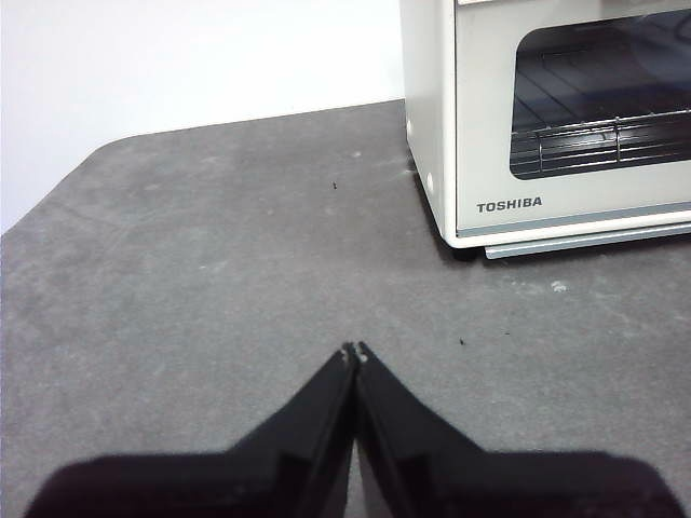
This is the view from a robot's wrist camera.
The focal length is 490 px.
1. The oven is how far from the camera? Round it.
30 centimetres or so.
2. how do i move the hand so it points straight at the oven, left/right and up/down
Round it.
I'd say 10 centimetres to the right and 3 centimetres up.
